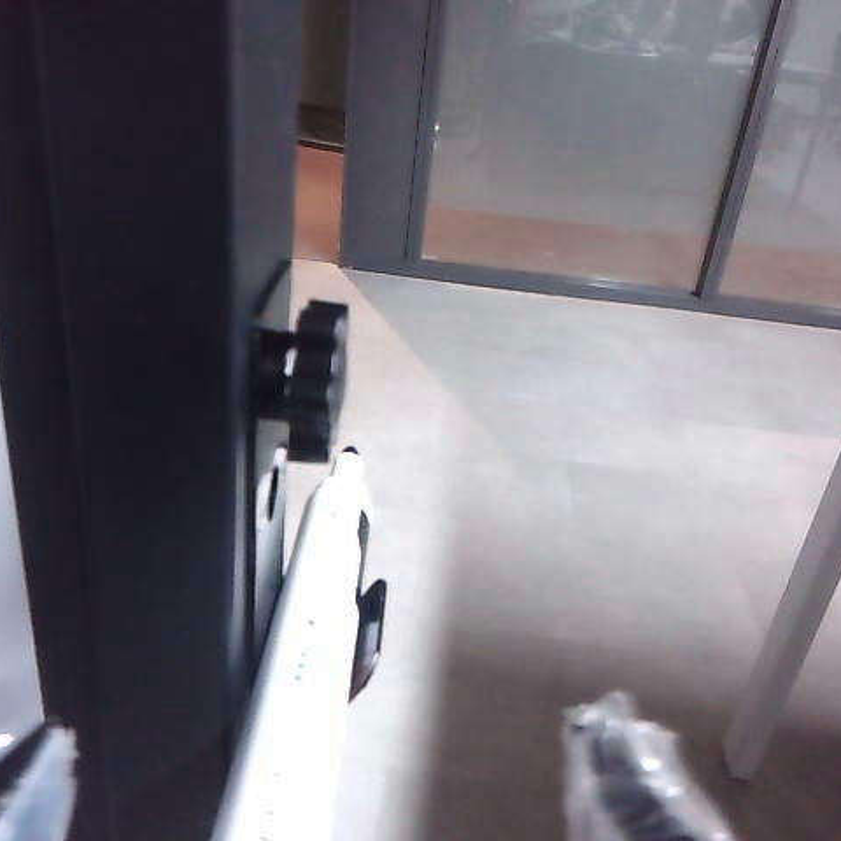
<question>Is the closest approach of the TCP's axis to the white pen-like stick seen at (309, 647) within 1.7 in? (Y/N)</question>
<answer>Y</answer>
<question>What advance is still needed to bring the fingertips level with the white pen-like stick seen at (309, 647)? (Unit: inches)</question>
<answer>approximately 1.2 in</answer>
